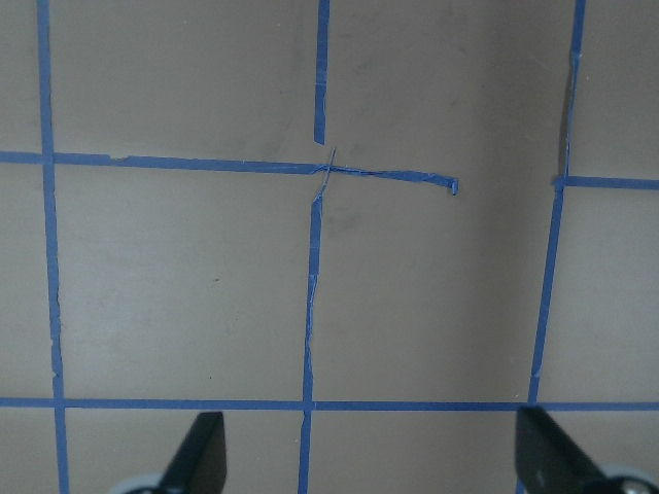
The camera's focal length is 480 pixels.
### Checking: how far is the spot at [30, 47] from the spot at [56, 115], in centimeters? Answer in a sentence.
In the real scene, the spot at [30, 47] and the spot at [56, 115] are separated by 5.9 cm, point to point.

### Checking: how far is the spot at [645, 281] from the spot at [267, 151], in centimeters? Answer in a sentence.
In the real scene, the spot at [645, 281] and the spot at [267, 151] are separated by 40.1 cm, point to point.

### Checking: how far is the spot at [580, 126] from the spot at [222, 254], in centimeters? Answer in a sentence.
In the real scene, the spot at [580, 126] and the spot at [222, 254] are separated by 36.0 cm, point to point.

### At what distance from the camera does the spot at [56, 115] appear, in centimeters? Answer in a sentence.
Looking through the camera, the spot at [56, 115] is about 41.8 cm away.

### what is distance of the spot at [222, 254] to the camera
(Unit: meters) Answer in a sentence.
Along the camera's viewing axis, the spot at [222, 254] is 0.450 m out.

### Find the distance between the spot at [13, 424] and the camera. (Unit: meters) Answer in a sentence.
The z-distance from the camera to the spot at [13, 424] is 0.465 m.

